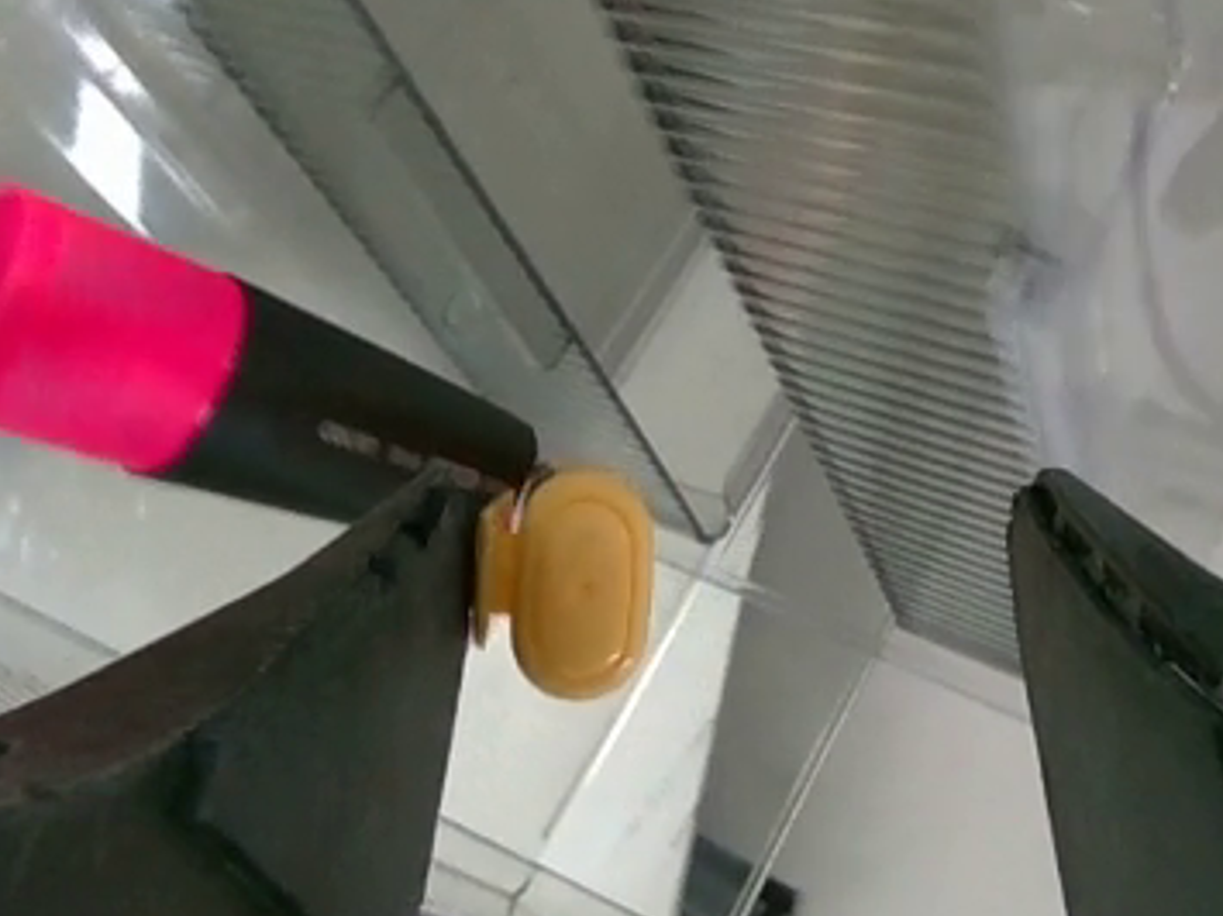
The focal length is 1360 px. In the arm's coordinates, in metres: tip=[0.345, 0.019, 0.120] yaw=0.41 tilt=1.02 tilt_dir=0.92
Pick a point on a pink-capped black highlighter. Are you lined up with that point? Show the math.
Pink-capped black highlighter: at (153, 359)
Where the gripper would land if it went straight down: (340, 347)
Offset right in the picture ≈ -0.027 m
Offset up in the picture ≈ 0.011 m
Picture right, in the arm's axes = (cos(yaw), sin(yaw)) = (cos(0.41), sin(0.41)) = (0.917, 0.399)
Picture up, in the arm's axes = (-sin(yaw), cos(yaw)) = (-0.399, 0.917)
Move = offset right × picture right + offset up × picture up = -0.027 × (0.917, 0.399) + 0.011 × (-0.399, 0.917) = (-0.029, -0.001) m
Target = tip + move = (0.345, 0.019) + (-0.029, -0.001) = (0.316, 0.018) m
Distance to move = √((-0.029)² + (-0.001)²) = 0.029 m
Lined up (within 0.02 m)? 0.029 ≥ 0.02, so no
